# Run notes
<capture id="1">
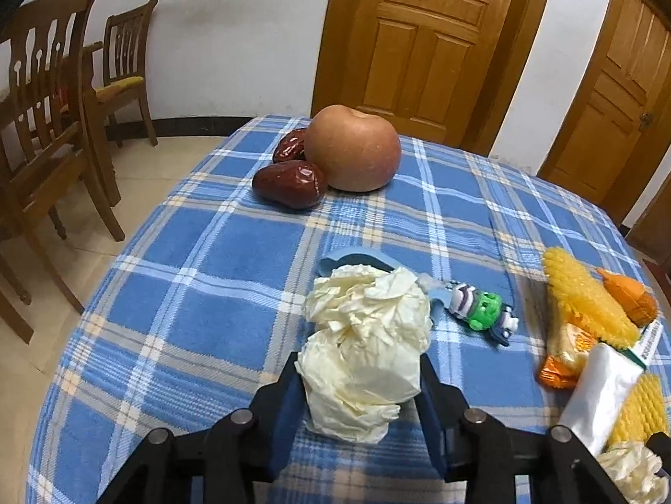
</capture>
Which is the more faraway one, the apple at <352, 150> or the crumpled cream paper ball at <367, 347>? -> apple
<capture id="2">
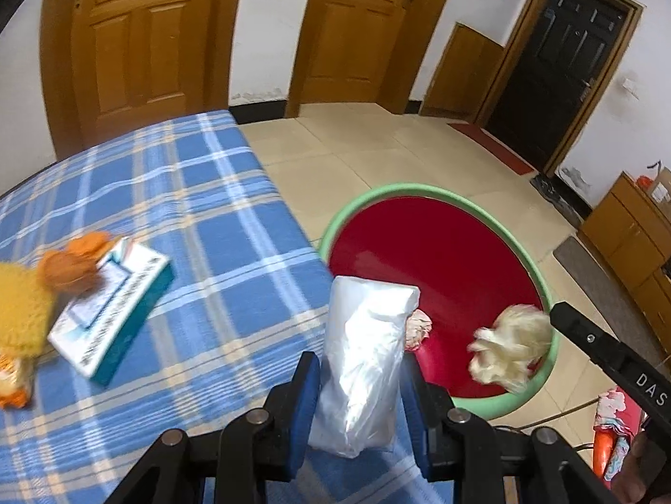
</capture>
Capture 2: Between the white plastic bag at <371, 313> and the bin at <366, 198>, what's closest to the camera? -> white plastic bag
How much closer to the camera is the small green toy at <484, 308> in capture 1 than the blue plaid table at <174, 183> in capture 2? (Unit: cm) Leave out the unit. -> 6.0
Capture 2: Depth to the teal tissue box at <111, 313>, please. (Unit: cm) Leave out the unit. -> 11.9
